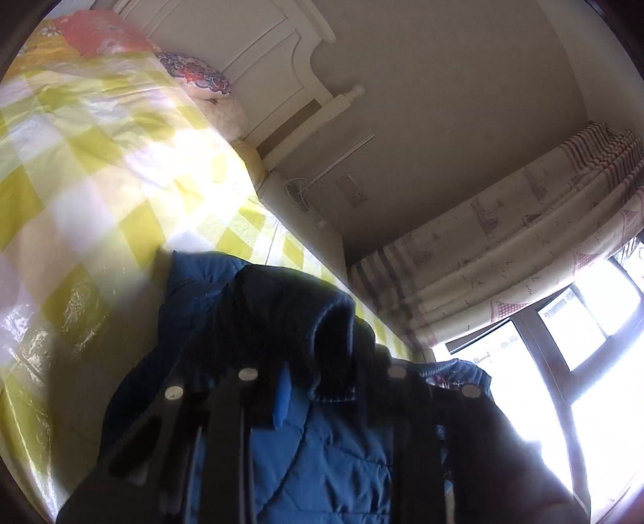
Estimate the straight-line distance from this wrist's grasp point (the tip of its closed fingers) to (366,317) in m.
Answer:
0.534

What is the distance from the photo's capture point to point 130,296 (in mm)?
185

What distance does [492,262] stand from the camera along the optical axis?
2.616 feet

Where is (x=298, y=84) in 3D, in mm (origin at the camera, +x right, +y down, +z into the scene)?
(-99, -778, 862)

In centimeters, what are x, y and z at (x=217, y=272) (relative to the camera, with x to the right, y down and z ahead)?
(-12.3, 0.7, 27.6)

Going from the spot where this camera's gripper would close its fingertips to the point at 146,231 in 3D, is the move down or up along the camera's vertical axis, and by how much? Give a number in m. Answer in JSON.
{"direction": "up", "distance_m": 0.071}

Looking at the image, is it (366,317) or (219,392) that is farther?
(366,317)

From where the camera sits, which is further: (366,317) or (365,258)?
(365,258)

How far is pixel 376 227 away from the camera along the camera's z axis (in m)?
1.345

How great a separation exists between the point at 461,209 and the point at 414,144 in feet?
1.263

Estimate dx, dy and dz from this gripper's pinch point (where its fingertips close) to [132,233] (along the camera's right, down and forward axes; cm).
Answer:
(-19.0, -6.8, 6.6)

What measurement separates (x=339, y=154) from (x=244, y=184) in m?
0.737

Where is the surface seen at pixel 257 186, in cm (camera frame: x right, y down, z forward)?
(-24.6, -30.8, 90.9)

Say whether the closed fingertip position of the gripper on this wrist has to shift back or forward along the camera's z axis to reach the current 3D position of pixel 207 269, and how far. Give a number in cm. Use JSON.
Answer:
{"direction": "forward", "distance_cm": 13.9}

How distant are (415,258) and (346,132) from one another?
66.0 cm

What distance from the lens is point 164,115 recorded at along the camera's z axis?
0.264 m

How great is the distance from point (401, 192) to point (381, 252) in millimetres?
355

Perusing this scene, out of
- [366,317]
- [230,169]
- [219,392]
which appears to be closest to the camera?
[219,392]

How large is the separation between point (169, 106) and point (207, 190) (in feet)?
0.541

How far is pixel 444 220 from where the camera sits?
103.4 centimetres

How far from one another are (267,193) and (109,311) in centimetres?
81.4

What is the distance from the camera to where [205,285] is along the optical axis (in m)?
0.223

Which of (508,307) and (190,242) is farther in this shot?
(508,307)

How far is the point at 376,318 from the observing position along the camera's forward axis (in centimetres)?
70.3

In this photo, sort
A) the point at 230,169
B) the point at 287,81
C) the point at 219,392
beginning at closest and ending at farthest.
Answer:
the point at 219,392, the point at 230,169, the point at 287,81

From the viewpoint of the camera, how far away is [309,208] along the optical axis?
3.848ft

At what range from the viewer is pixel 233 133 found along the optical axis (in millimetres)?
822
